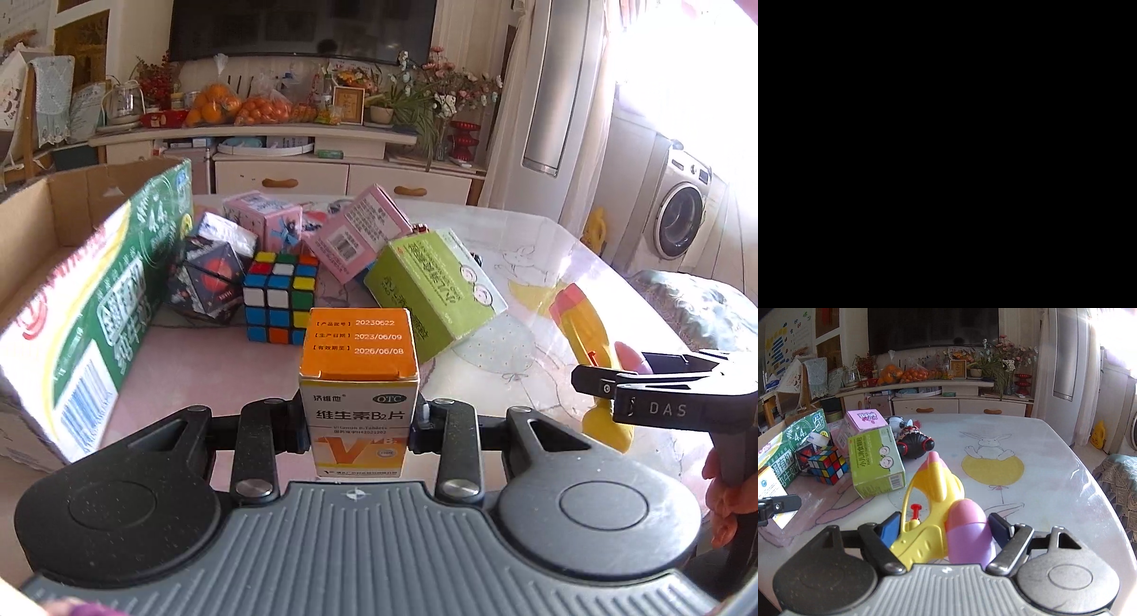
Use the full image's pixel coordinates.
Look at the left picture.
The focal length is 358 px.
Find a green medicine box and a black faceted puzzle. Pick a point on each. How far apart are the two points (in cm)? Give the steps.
Green medicine box: pixel (431, 289), depth: about 22.2 cm
Black faceted puzzle: pixel (209, 279), depth: about 22.4 cm
Gap across the image: about 14.7 cm
Depth gap = 22.4 - 22.2 = 0.2 cm
Straight-line distance = sqrt(gap across the image^2 + depth gap^2) = sqrt(14.7^2 + 0.2^2) = 14.7 cm
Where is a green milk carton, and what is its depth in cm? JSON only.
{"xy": [95, 304], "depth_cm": 15.8}
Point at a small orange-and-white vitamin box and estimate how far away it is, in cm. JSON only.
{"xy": [359, 374], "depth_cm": 9.1}
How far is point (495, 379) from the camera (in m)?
0.243
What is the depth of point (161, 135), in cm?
108.5
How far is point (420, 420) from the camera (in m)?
0.102
